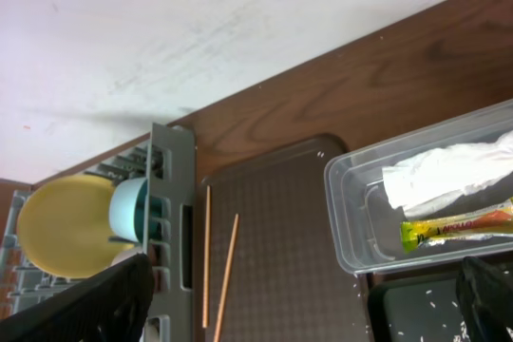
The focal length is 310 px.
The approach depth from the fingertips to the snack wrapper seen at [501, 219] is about 0.212 m.
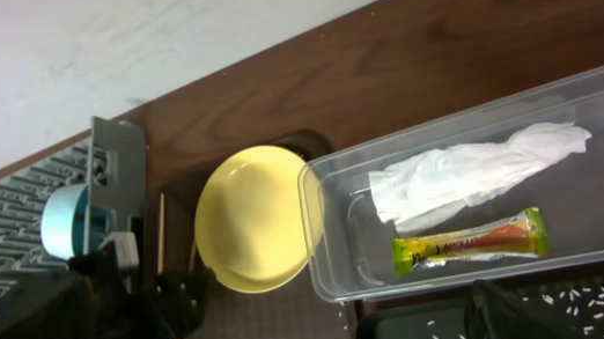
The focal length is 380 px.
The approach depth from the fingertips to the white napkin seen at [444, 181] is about 0.263 m.
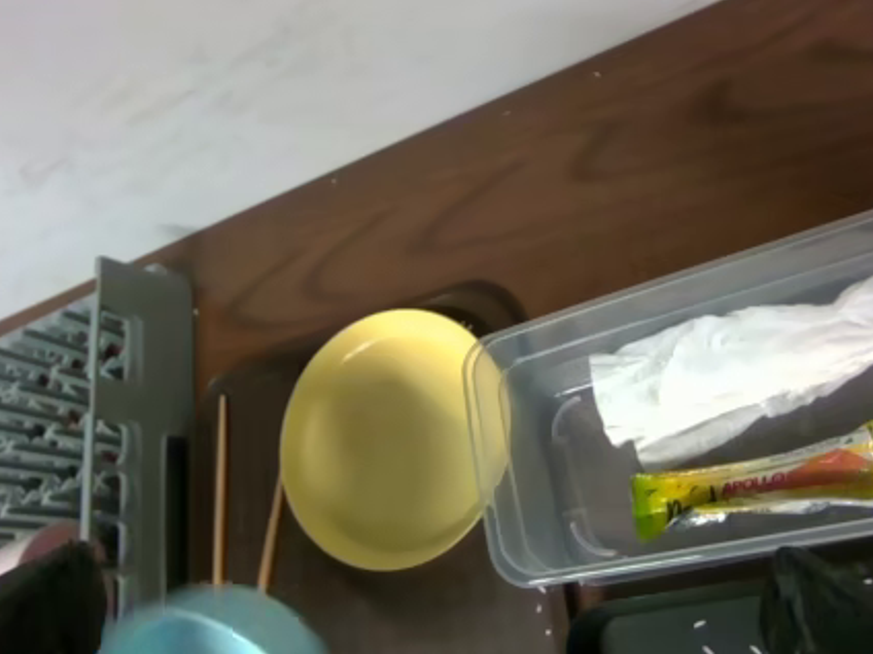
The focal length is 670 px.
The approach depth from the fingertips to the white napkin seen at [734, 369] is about 0.264 m.
